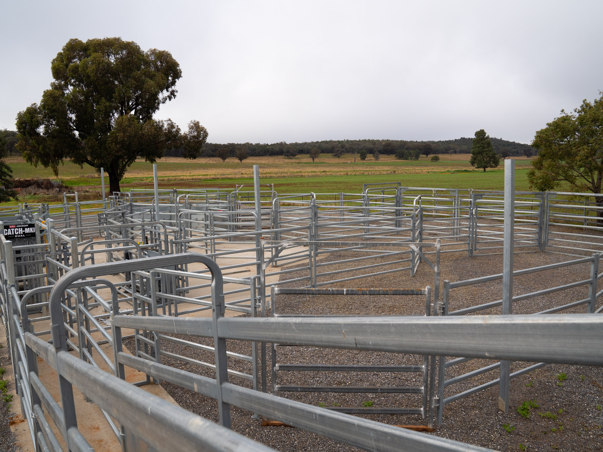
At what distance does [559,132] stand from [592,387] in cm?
1679

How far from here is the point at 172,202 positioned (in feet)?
62.3

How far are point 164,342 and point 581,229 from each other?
1780 cm

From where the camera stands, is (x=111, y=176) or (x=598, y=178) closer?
(x=598, y=178)

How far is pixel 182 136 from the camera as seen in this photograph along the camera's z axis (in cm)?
2945

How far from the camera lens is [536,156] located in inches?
805

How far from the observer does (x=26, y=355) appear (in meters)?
2.59

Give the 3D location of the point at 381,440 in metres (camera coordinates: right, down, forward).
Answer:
(0.17, 0.45, 0.92)

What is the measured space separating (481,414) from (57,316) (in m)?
4.14

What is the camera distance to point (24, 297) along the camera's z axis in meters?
3.58

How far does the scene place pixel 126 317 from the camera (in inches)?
90.9

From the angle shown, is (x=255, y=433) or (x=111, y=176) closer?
(x=255, y=433)

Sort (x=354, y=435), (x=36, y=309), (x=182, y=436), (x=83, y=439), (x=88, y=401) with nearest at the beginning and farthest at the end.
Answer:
(x=182, y=436) < (x=354, y=435) < (x=83, y=439) < (x=88, y=401) < (x=36, y=309)

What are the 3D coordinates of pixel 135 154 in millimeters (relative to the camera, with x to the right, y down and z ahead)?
(-11004, -4772, 28870)

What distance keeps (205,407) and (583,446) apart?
3.56 m

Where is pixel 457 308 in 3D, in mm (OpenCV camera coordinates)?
(2698, 1429, 7669)

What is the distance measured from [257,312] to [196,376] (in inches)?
177

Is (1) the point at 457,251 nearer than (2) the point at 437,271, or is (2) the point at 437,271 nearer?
(2) the point at 437,271

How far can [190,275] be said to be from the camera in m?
5.23

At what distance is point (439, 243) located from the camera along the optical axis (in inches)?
230

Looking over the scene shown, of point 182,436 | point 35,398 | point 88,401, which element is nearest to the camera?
point 182,436

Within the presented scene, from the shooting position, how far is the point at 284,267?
11.6m

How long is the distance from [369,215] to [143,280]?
33.4 feet
